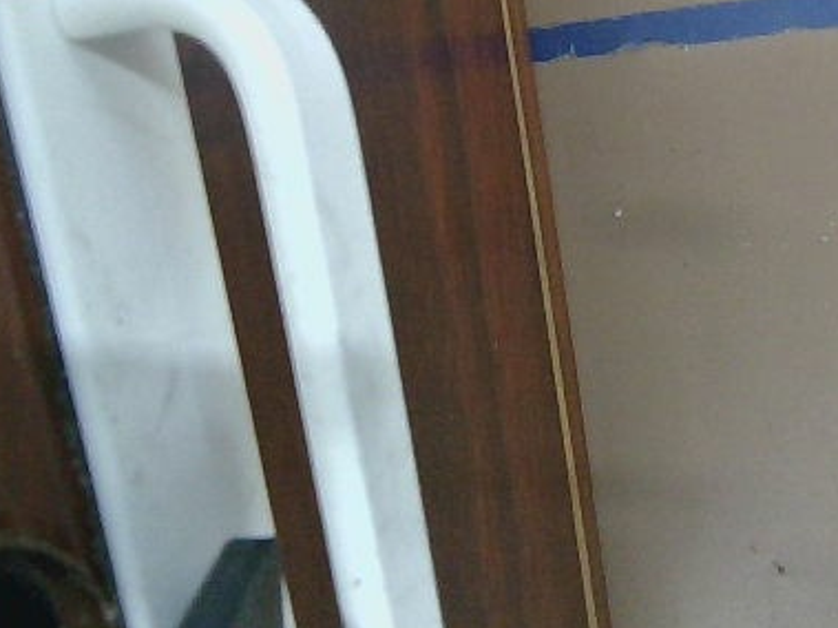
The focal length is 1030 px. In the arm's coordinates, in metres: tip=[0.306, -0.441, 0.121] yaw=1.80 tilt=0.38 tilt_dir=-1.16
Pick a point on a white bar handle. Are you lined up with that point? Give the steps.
White bar handle: at (308, 354)
Spot straight below the gripper: (728, 317)
Gap right in the picture ≈ -0.021 m
Gap up in the picture ≈ 0.044 m, ignoring height (the point only appears below the landing spot because of the viewpoint)
Picture right, in the arm's axes = (cos(yaw), sin(yaw)) = (cos(1.80), sin(1.80)) = (-0.227, 0.974)
Picture up, in the arm's axes = (-sin(yaw), cos(yaw)) = (-0.974, -0.227)
Move = gap right × picture right + gap up × picture up = -0.021 × (-0.227, 0.974) + 0.044 × (-0.974, -0.227) = (-0.038, -0.030) m
Target = tip + move = (0.306, -0.441) + (-0.038, -0.030) = (0.268, -0.471) m
Length of the move = √((-0.038)² + (-0.030)²) = 0.048 m
Lined up (within 0.02 m)? 0.048 ≥ 0.02, so no
